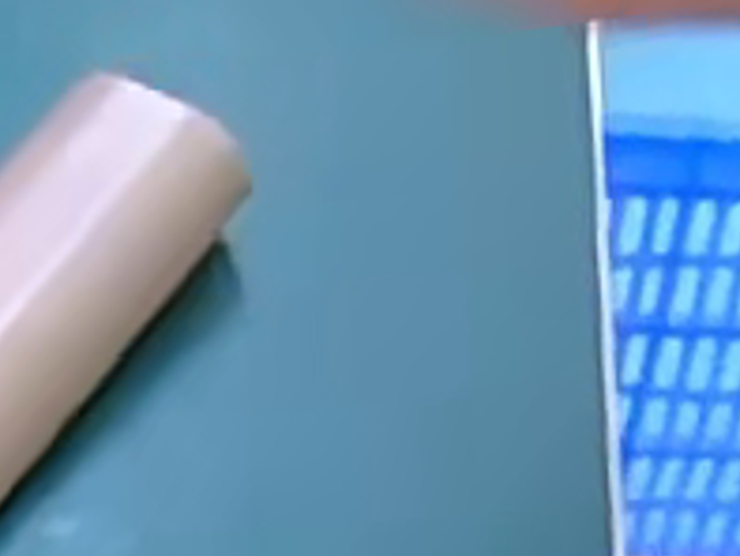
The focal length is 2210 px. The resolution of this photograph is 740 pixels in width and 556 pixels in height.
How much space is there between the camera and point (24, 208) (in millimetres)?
311

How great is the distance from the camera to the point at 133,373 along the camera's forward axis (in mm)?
320

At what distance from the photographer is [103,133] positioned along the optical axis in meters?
0.32

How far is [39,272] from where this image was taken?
0.30 m

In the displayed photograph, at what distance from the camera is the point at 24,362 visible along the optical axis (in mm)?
298

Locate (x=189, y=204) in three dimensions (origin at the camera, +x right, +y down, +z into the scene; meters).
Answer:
(-0.026, -0.011, 0.324)

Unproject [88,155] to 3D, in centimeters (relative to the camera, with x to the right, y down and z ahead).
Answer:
(-4.1, -1.8, 32.1)

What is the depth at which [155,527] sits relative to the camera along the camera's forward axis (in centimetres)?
31.0

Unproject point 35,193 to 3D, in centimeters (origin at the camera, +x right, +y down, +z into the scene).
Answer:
(-4.8, -1.2, 31.4)

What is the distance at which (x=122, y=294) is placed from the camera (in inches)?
12.29

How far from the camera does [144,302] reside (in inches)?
12.44

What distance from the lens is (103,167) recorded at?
320 millimetres
